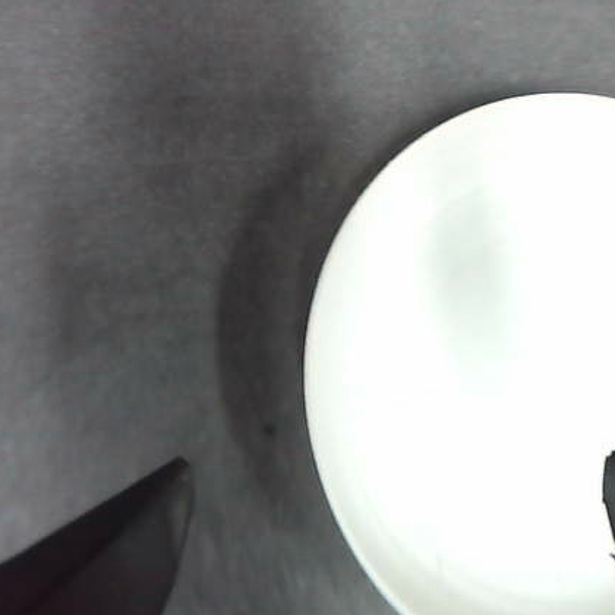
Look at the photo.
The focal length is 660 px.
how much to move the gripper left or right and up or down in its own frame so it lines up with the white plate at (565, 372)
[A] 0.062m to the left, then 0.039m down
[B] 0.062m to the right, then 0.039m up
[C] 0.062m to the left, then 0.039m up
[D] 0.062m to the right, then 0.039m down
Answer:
[D] 0.062m to the right, then 0.039m down
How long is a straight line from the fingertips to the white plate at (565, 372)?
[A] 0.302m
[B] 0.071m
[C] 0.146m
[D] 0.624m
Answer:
[C] 0.146m
